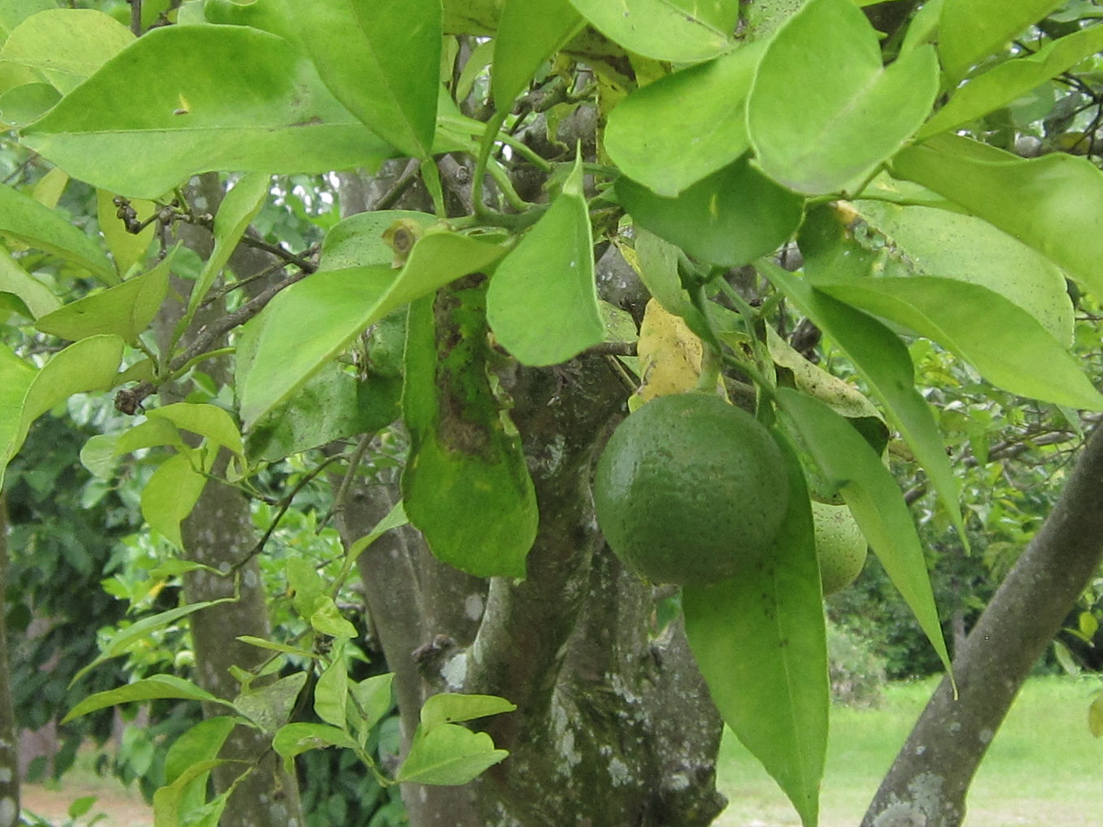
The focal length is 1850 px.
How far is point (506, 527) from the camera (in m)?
0.558
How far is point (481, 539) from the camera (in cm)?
55.6
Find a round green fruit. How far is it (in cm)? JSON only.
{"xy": [690, 490], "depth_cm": 52.1}
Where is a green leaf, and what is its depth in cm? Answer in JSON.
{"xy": [201, 115], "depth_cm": 47.1}
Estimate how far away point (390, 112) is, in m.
0.467
